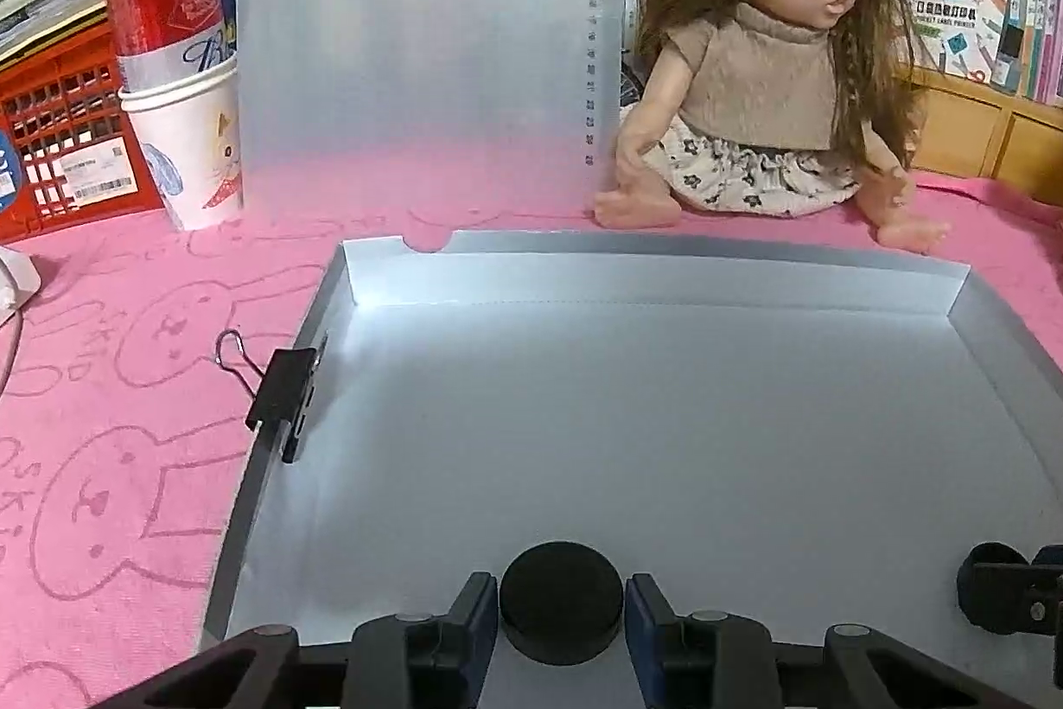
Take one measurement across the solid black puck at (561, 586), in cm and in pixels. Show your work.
Physical size ≈ 3.5 cm
Edges: (561, 541), (561, 666)
Size in pixels = 666 - 541 = 125 px
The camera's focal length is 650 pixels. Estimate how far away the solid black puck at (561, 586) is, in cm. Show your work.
Distance = focal length · physical size / size in pixels = 650 · 3.5 / 125 = 18.2 cm
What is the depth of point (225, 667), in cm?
8.0
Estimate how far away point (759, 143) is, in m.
0.34
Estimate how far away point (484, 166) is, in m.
0.34
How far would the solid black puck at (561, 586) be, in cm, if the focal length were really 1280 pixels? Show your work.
Distance = focal length · physical size / size in pixels = 1280 · 3.5 / 125 = 35.8 cm
